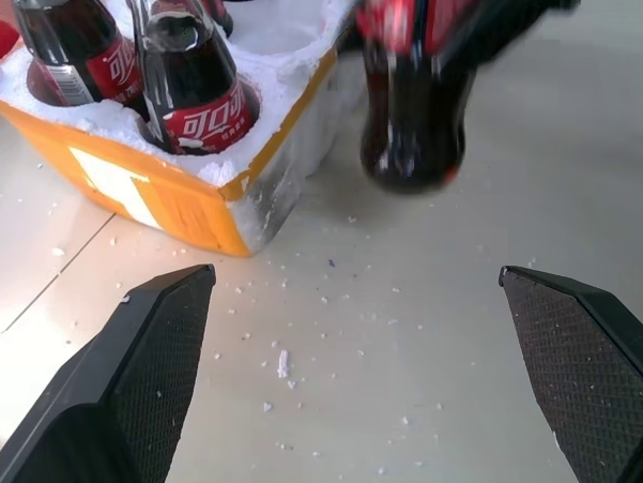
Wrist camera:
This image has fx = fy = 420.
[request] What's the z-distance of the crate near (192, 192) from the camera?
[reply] About 21.9 cm.
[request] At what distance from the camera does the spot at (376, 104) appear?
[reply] About 16.8 cm.
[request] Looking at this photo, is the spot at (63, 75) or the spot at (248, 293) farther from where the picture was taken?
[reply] The spot at (248, 293).
